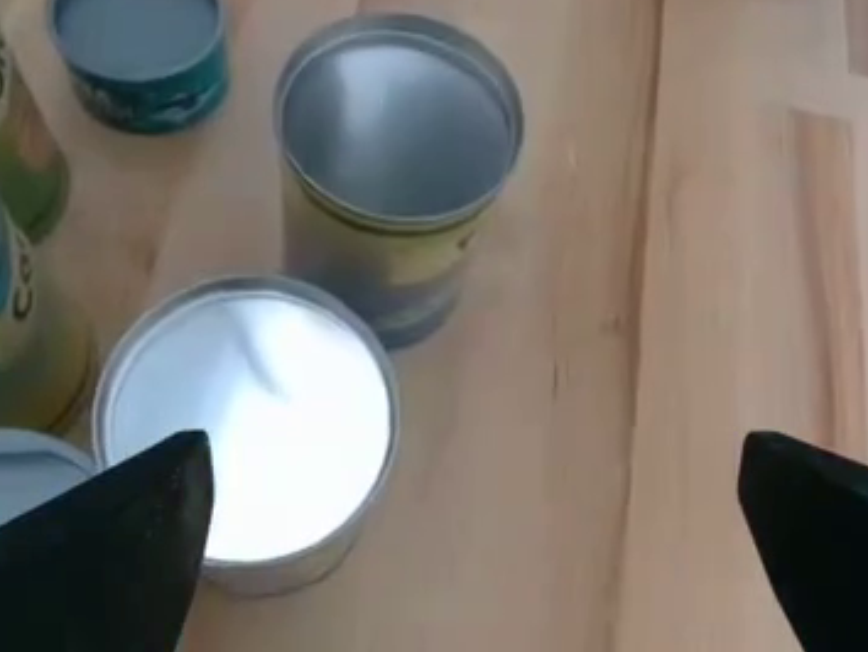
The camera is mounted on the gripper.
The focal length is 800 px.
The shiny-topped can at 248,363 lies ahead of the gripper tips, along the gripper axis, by 7 centimeters.
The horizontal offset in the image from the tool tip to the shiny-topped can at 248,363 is 5 centimeters to the left.
